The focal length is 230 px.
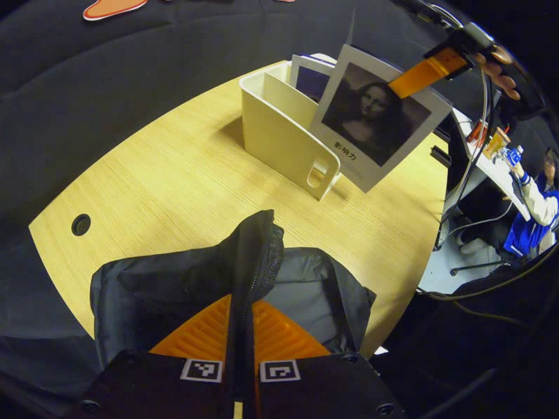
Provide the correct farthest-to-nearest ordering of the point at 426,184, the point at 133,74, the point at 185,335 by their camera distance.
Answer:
1. the point at 426,184
2. the point at 133,74
3. the point at 185,335

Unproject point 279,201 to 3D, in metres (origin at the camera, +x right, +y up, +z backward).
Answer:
(0.001, 0.017, -0.437)

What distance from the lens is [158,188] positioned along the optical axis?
401 mm

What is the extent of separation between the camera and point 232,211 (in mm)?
409

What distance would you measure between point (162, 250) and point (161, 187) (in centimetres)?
15.0

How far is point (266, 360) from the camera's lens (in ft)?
0.251

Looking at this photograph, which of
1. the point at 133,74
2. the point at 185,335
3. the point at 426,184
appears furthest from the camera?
the point at 426,184

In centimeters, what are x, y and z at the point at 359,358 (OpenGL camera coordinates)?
(3.7, -6.8, -7.0)

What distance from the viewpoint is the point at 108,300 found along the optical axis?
0.227m

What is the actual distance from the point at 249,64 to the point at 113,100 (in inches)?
18.33

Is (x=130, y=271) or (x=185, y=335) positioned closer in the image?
(x=185, y=335)

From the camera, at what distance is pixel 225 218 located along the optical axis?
40.0 centimetres

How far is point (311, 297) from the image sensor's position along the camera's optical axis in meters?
0.342

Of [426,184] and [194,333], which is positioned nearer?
[194,333]

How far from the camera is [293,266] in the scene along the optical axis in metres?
0.355

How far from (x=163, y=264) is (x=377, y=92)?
41.2 centimetres

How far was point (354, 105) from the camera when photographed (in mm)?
284

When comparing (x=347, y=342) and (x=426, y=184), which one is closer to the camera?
(x=347, y=342)

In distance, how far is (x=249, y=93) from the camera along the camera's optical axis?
0.321 metres

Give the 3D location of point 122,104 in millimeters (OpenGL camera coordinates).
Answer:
(-325, 268, -351)

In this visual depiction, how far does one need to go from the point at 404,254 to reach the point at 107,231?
0.618m

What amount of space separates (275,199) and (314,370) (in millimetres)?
385

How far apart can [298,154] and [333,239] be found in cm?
19.0
